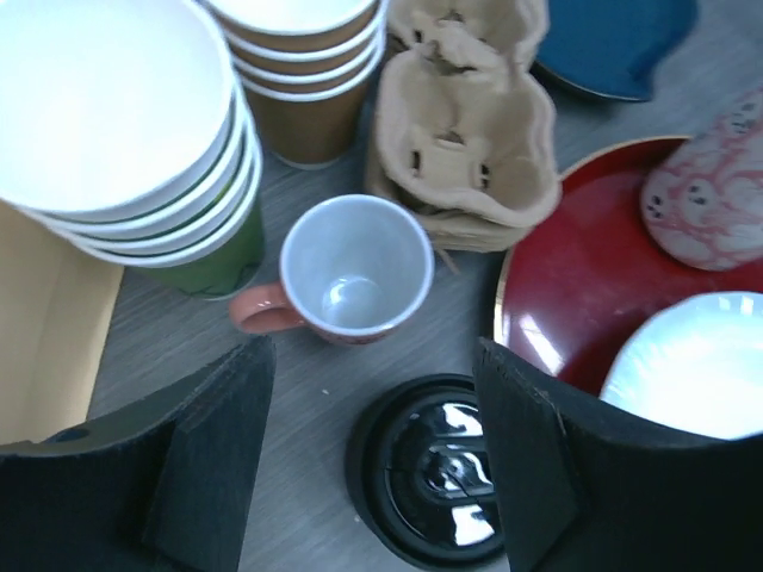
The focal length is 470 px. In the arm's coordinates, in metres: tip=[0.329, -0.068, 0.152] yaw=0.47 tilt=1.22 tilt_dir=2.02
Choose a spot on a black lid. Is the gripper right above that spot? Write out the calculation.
Black lid: pixel (420, 482)
Where the gripper would land: (362, 396)
Gap right in the picture ~ 0.024 m
Gap up in the picture ~ -0.045 m
Picture right, in the arm's axes = (cos(yaw), sin(yaw)) = (cos(0.47), sin(0.47)) = (0.892, 0.453)
Picture up, in the arm's axes = (-sin(yaw), cos(yaw)) = (-0.453, 0.892)
Move = gap right * picture right + gap up * picture up = 0.024 * (0.892, 0.453) + (-0.045) * (-0.453, 0.892) = (0.042, -0.029) m
New position = tip + move = (0.329, -0.068) + (0.042, -0.029) = (0.371, -0.097) m
Distance to move = sqrt(0.042**2 + (-0.029)**2) = 0.051 m
Lined up (within 0.02 m)? 0.051 >= 0.02, so no
